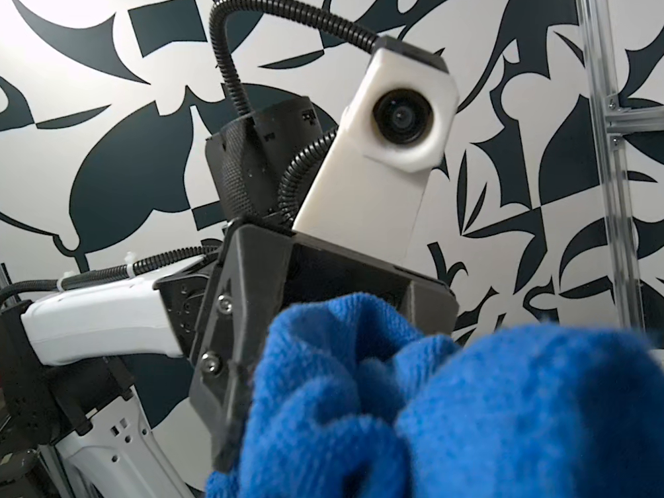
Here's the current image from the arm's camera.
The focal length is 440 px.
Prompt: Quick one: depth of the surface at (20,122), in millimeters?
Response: Maybe 634 millimeters.

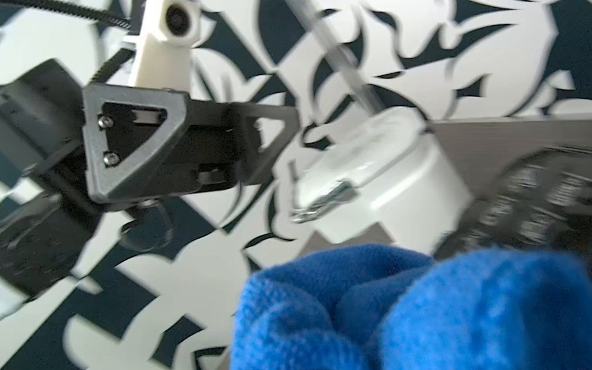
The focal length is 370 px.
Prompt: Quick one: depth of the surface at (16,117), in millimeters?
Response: Maybe 307 millimeters.

